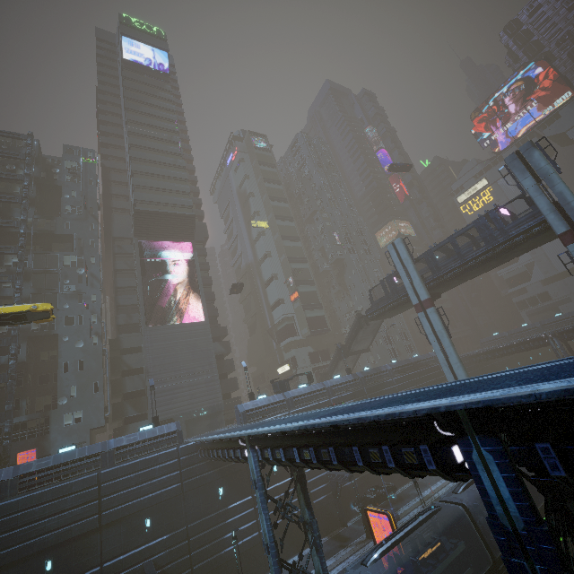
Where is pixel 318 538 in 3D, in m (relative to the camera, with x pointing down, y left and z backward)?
(13.87, -1.76, -15.82)

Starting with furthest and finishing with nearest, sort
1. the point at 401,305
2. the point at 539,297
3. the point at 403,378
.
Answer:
the point at 539,297 > the point at 403,378 > the point at 401,305

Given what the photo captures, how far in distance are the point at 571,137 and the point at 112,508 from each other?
10931 cm

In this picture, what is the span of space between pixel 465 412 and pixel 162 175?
5409 centimetres

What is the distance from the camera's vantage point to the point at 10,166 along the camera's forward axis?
4209 centimetres

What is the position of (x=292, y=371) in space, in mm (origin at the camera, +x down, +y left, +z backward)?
(17626, -1212, -59688)

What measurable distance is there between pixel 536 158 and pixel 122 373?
1994 inches

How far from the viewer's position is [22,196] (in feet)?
129

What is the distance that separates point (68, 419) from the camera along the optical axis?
32938mm

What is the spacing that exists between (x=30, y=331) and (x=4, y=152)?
26.9m

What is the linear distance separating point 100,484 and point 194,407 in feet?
51.2

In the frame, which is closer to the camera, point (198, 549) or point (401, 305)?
point (198, 549)

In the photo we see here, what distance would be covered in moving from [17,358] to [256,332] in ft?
154

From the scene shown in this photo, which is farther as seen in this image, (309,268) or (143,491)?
(309,268)

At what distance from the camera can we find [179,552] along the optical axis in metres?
22.9

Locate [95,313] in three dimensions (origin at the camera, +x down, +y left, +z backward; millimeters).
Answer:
(3587, 25958, -38906)

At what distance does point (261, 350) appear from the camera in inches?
2813

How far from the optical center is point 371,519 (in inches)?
792

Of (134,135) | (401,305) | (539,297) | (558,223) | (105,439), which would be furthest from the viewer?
(539,297)

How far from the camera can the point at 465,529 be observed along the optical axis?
658 inches

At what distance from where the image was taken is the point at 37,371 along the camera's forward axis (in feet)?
121

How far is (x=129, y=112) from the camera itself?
170ft
